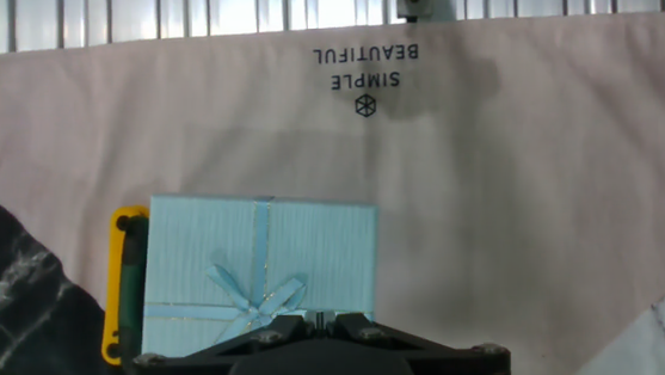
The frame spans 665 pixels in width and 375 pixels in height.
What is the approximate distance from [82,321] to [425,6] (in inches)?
14.44

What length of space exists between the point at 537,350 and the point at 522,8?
0.883 feet

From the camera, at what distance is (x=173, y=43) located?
0.43m

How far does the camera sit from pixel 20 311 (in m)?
0.43

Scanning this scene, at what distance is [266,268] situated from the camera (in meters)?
0.34

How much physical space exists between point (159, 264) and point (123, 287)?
0.08 metres

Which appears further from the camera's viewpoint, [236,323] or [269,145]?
[269,145]

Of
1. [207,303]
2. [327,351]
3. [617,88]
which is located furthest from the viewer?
[617,88]

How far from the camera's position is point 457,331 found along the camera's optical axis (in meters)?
0.43

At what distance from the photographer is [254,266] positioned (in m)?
0.34

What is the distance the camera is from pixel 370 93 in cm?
42.6

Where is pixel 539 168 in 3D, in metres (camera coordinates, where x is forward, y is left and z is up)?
(0.427, -0.163, 0.015)

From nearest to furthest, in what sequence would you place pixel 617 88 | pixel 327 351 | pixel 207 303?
1. pixel 327 351
2. pixel 207 303
3. pixel 617 88

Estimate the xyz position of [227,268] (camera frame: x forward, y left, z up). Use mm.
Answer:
(333, 65, -50)

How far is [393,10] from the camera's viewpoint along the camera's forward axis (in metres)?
0.43

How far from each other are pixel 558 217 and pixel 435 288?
111 millimetres

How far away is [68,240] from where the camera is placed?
42.7 cm

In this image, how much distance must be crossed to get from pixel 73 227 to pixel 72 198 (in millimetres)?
23

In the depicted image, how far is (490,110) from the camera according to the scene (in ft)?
1.40

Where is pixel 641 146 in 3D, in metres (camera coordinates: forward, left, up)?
(0.427, -0.243, 0.032)

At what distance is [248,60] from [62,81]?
0.15m

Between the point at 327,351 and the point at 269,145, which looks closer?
the point at 327,351

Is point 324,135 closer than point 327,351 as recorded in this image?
No
